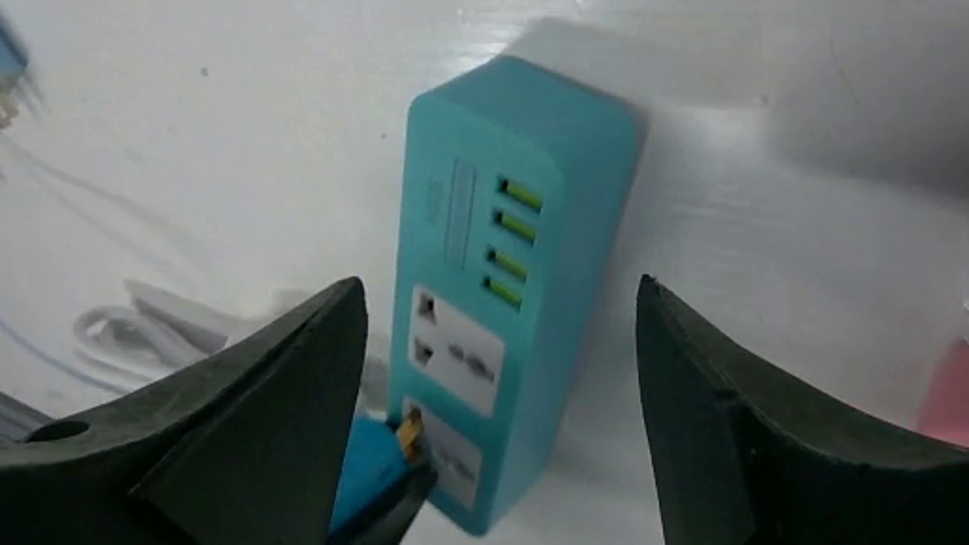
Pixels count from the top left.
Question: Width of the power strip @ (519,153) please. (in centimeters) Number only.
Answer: 5.6

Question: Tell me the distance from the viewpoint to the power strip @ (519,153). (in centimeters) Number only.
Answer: 16.4

